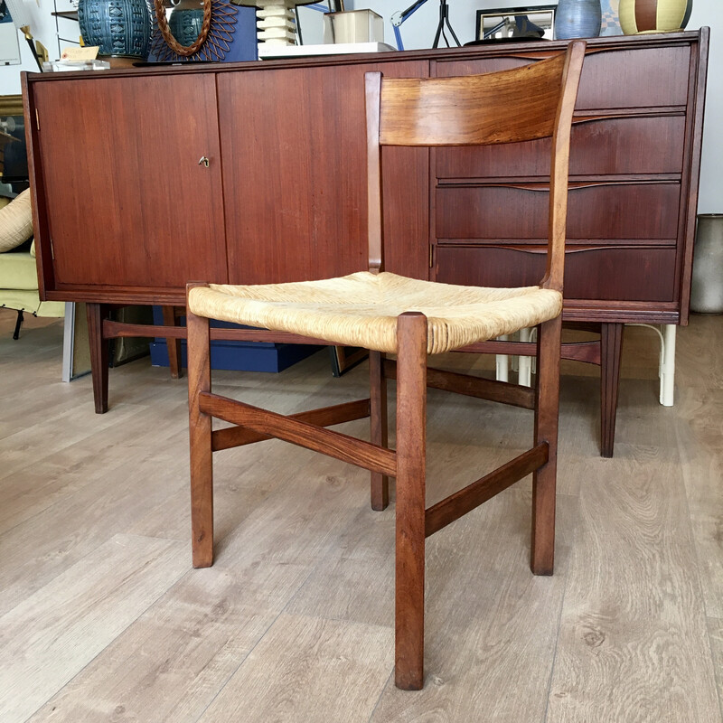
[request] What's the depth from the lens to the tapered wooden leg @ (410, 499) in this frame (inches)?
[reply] 58.9in
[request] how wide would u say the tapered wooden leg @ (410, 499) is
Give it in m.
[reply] 0.034m
